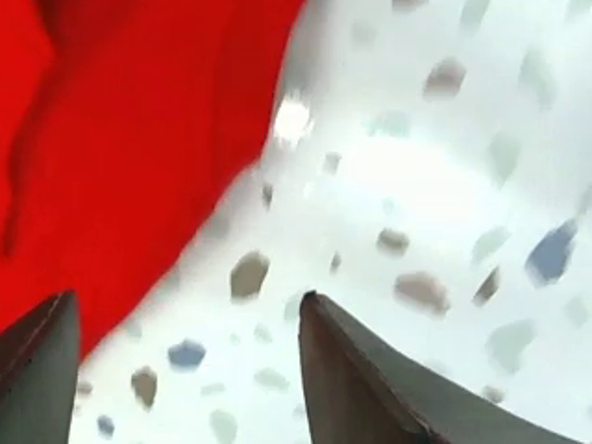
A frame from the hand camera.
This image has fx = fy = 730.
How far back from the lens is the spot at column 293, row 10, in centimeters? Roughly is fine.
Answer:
approximately 22 centimeters
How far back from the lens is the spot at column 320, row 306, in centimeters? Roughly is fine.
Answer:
approximately 14 centimeters
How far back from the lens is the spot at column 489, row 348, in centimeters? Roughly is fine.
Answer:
approximately 27 centimeters
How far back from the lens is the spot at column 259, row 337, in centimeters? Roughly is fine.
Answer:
approximately 28 centimeters
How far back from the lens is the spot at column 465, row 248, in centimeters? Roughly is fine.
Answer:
approximately 26 centimeters
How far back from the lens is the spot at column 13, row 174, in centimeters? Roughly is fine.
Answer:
approximately 25 centimeters
